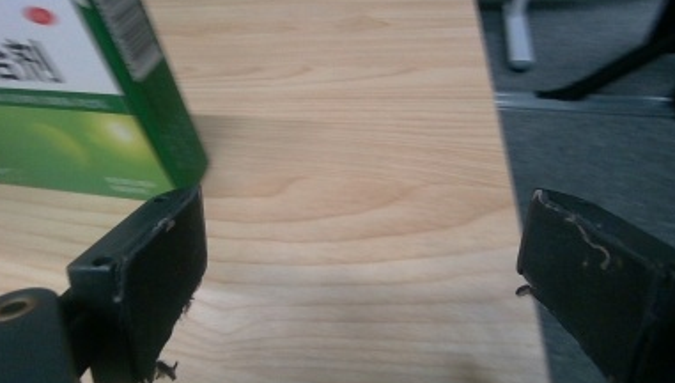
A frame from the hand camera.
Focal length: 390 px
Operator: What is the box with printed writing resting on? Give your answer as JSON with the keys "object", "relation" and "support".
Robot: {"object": "box with printed writing", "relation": "on", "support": "table"}
Operator: I need to know if the point at x=642, y=73 is closer than 2000mm to the camera. Return a boolean.
Robot: True
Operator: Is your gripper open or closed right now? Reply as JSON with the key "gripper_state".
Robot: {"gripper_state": "open"}
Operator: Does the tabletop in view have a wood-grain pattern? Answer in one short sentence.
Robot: Yes, the tabletop has a wood-grain pattern.
